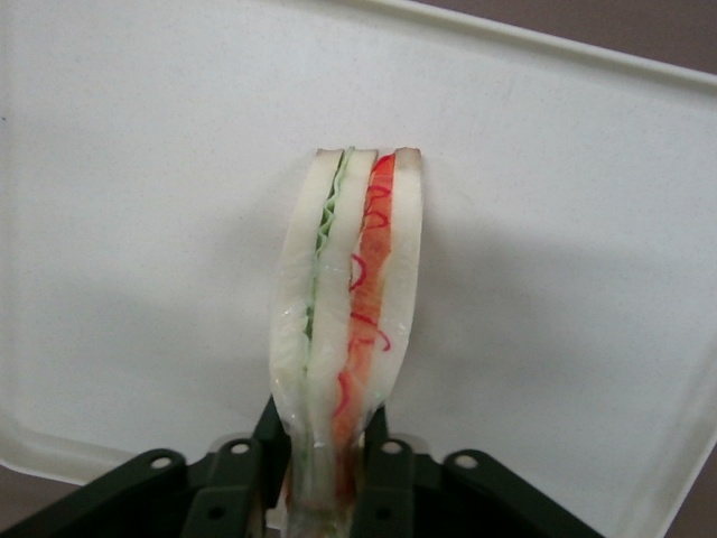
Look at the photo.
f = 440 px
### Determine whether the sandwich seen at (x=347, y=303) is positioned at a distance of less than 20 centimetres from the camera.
Yes

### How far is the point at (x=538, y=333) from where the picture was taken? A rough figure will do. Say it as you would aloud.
Twenty-one centimetres

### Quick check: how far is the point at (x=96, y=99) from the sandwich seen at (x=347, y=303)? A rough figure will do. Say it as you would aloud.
Fifteen centimetres

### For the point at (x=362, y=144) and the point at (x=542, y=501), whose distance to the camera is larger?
The point at (x=362, y=144)

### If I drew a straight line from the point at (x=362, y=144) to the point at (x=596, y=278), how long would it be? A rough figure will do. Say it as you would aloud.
Thirteen centimetres

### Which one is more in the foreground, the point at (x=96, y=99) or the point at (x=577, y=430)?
The point at (x=96, y=99)

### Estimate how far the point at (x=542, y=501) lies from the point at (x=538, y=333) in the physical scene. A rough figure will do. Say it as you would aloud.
Thirteen centimetres

